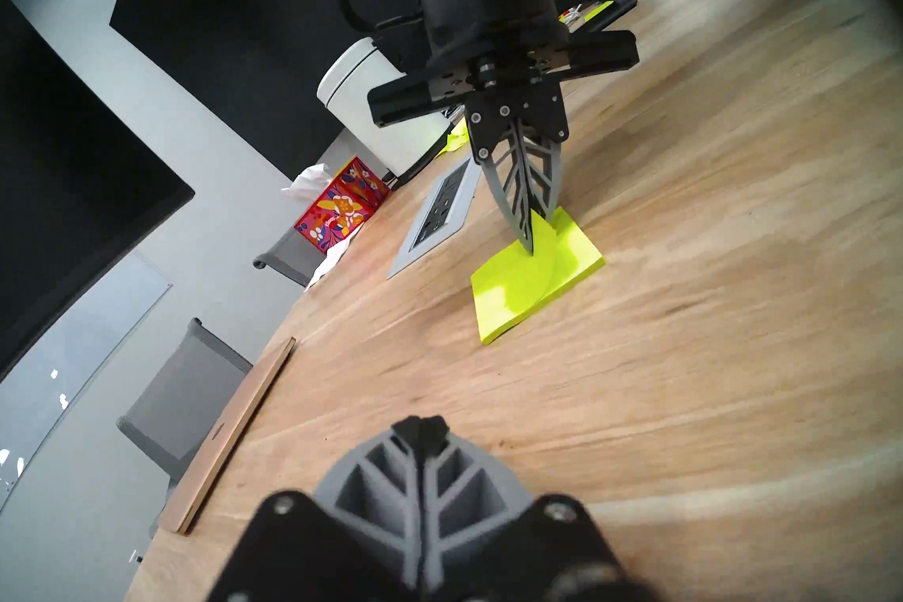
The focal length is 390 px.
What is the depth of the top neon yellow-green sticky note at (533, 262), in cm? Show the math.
Physical size ≈ 7.4 cm
Edges: (475, 304), (580, 229)
Size in pixels = √((580 − 475)² + (304 − 229)²) = 129 px
Depth = focal length × physical size / size in pixels = 390 × 7.4 / 129 = 22.4 cm
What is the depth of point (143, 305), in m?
2.09
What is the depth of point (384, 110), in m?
0.20
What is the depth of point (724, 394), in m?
0.10
